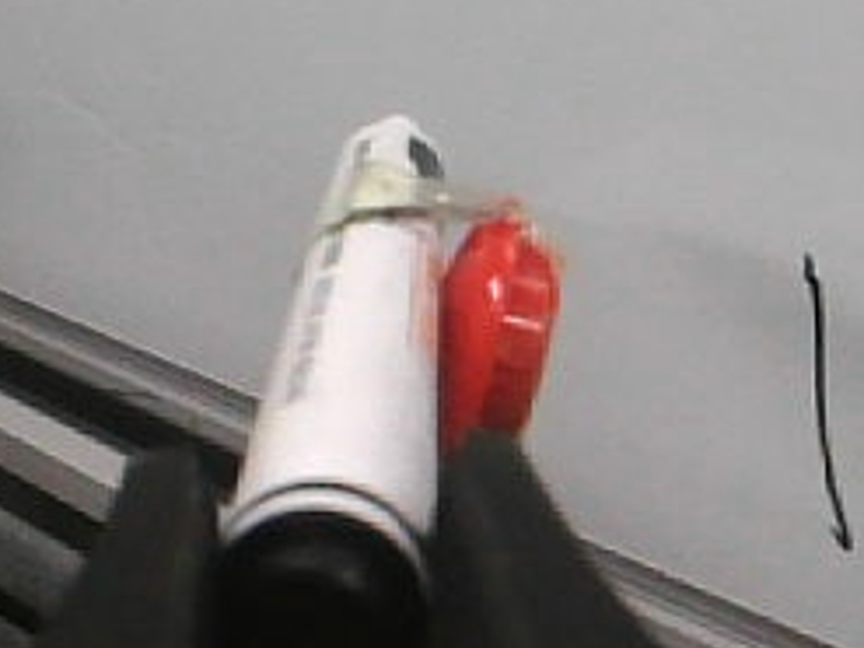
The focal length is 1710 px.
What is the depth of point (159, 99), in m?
0.45
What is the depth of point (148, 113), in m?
0.45
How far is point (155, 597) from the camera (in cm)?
9.1
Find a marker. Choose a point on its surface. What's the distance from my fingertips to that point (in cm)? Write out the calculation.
Where the fingertips would meet: at (339, 575), depth: about 11.7 cm
Marker: at (327, 523), depth: about 10.2 cm
Forward = object depth - fingertip depth = 10.2 - 11.7 = -1.5 cm
Right of the fingertips: about -0.1 cm
Down from the fingertips: about -0.7 cm
Total distance = sqrt(forward^2 + right^2 + down^2) = sqrt((-1.5)^2 + (-0.1)^2 + (-0.7)^2) = 1.7 cm
